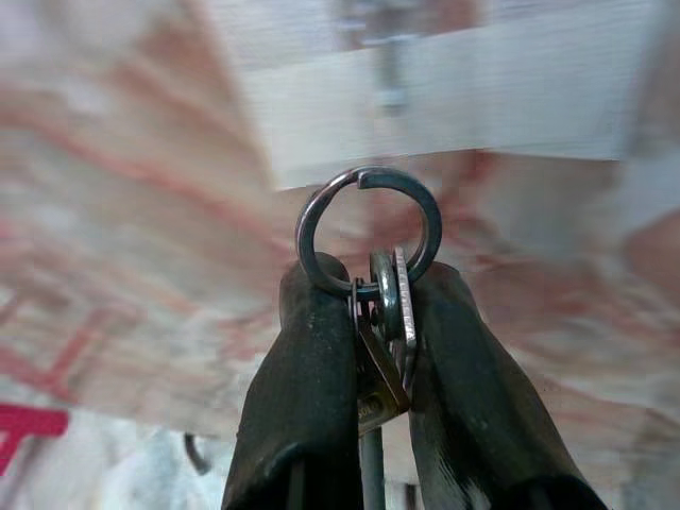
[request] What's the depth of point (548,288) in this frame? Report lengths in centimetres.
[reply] Roughly 15.5 cm
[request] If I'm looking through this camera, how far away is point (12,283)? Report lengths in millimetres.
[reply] Roughly 299 mm
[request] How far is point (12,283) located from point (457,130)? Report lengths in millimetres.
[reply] Roughly 327 mm
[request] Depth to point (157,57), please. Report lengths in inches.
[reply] Roughly 4.4 in
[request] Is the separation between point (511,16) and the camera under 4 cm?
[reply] No
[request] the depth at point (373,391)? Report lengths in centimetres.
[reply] Roughly 8.0 cm
